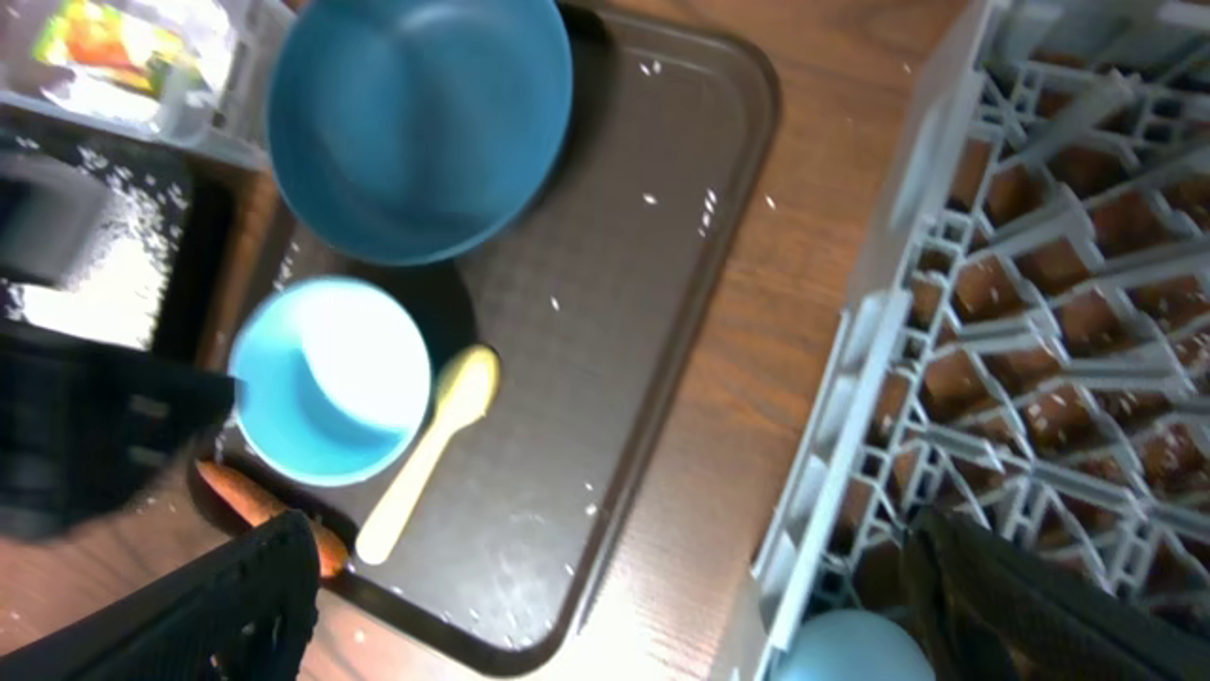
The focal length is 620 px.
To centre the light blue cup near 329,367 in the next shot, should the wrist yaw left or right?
left
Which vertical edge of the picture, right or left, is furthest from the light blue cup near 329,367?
right
